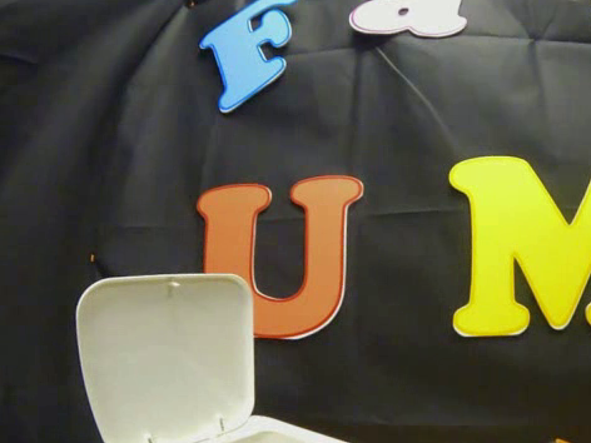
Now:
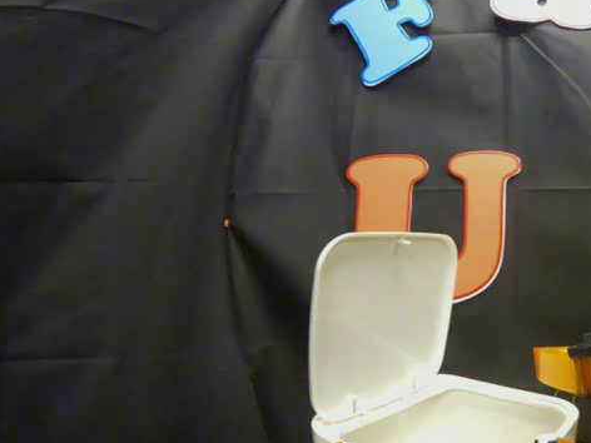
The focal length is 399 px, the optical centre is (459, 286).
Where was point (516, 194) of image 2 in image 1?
[357, 221]
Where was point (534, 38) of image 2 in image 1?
[388, 51]
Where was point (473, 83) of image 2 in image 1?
[322, 103]
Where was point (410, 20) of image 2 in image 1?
[269, 41]
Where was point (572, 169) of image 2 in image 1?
[416, 190]
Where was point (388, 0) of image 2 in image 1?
[254, 21]
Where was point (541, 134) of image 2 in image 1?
[385, 154]
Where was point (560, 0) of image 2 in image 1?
[423, 8]
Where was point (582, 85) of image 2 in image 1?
[432, 98]
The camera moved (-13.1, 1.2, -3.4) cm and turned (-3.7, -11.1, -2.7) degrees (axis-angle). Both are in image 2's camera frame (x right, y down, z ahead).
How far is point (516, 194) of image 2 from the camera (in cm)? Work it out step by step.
In image 1: (357, 221)
Lens distortion: too large to triangulate
Estimated depth ≈ 63.1 cm
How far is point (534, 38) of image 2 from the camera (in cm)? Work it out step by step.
In image 1: (388, 51)
Lens distortion: too large to triangulate
Estimated depth ≈ 61.8 cm
